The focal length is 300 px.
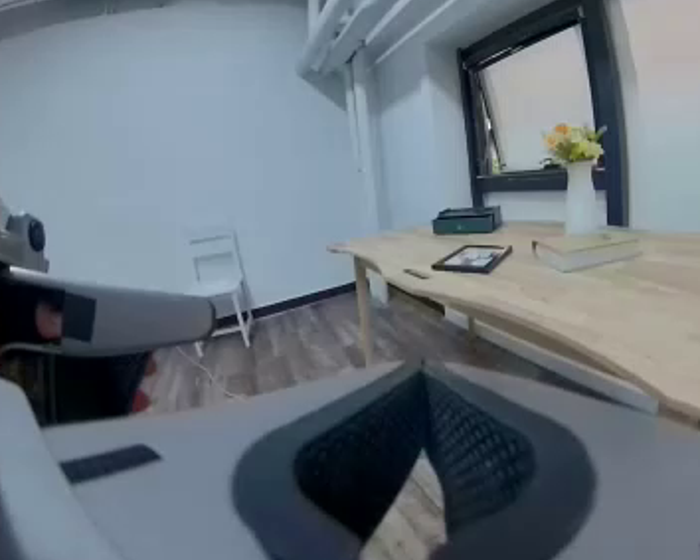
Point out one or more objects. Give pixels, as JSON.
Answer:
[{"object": "dark-framed window", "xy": [528, 111]}]

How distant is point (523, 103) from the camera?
1293mm

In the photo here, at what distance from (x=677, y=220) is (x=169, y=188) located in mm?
3006

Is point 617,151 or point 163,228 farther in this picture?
point 163,228

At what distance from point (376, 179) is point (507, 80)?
1169 mm

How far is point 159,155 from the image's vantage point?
2022 millimetres

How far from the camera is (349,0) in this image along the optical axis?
116.4cm

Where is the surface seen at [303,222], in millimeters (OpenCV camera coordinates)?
(-388, -458, 2469)

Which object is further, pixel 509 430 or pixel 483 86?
pixel 483 86

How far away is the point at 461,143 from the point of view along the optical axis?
160.1 centimetres

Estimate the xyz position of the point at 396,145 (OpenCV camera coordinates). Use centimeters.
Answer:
(30.0, -94.9, 196.3)

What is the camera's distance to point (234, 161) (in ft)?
7.193

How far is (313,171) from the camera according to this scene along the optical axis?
2385mm

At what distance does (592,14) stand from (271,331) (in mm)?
2677

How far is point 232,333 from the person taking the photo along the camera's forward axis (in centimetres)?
235.1

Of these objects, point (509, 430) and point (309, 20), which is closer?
point (509, 430)

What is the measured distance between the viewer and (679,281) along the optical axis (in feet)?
1.082

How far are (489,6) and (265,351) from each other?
2345 mm
